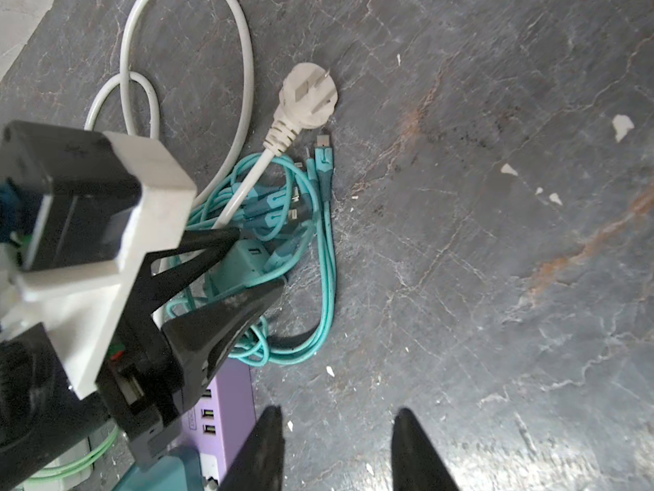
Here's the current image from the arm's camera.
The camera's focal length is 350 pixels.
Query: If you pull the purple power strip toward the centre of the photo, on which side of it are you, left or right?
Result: right
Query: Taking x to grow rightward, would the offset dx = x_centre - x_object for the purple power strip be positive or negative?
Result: positive
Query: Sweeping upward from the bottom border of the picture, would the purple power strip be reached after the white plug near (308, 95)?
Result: no
